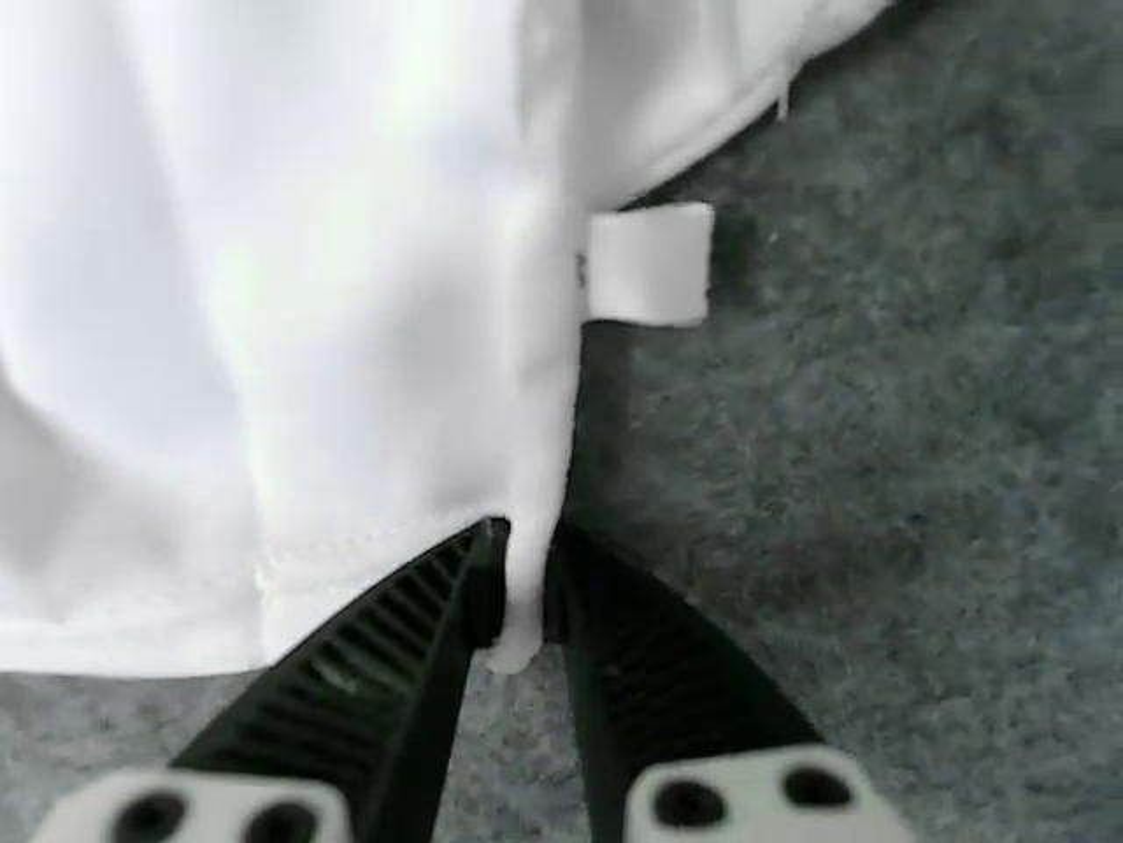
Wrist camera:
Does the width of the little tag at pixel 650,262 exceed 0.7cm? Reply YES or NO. YES
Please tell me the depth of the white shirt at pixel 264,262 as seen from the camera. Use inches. About 4.4in
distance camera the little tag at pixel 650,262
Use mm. About 111mm
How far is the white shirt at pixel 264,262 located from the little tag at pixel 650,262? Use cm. About 5.4cm
